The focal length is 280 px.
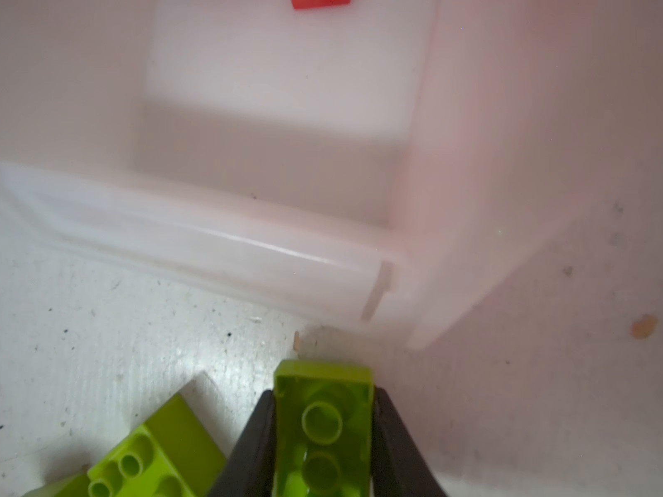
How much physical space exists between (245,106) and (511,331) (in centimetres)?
11.5

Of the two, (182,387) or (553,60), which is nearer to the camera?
(553,60)

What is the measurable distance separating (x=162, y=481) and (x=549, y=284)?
0.14 meters

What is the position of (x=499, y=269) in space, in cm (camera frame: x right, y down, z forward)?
(5.5, 0.6, 9.4)

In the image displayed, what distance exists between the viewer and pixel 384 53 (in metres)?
0.09

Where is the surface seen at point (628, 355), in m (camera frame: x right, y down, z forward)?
(0.092, 0.031, 0.092)

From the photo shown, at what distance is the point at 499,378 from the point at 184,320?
11.6 centimetres

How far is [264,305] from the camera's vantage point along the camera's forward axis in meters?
0.10

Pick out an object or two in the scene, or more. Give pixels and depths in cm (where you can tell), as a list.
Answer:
- lime green lego [325, 430]: 8.2 cm
- table [107, 322]: 11.2 cm
- red container [279, 258]

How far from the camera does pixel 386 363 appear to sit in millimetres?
101

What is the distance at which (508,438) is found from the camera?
0.320 ft

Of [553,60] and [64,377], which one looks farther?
[64,377]

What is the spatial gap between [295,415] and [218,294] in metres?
0.05

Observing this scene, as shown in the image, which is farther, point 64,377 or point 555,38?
point 64,377

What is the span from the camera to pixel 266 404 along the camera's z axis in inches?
3.28

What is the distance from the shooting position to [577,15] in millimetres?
87

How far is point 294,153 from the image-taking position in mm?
95

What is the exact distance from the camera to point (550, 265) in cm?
9.3
